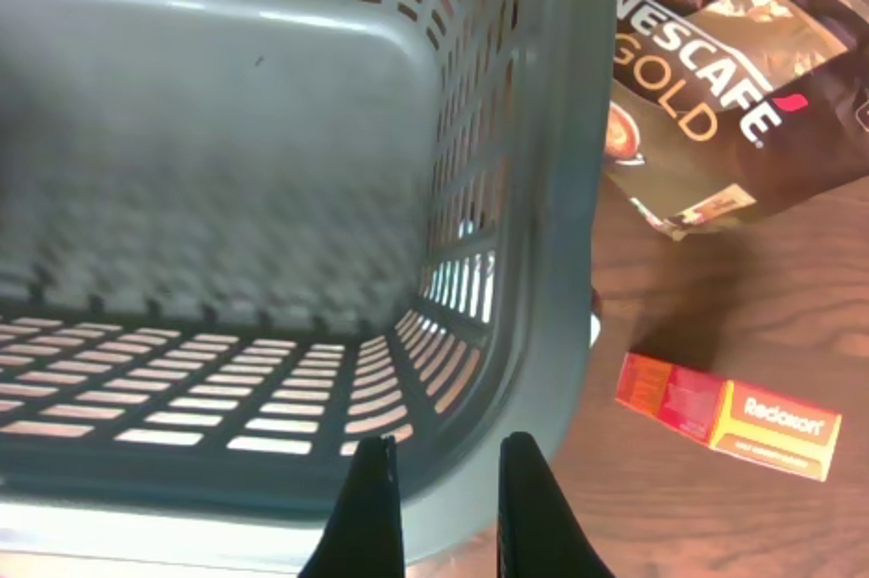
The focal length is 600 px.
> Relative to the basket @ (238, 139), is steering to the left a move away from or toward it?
Toward
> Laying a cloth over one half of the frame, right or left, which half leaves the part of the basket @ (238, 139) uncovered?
Right
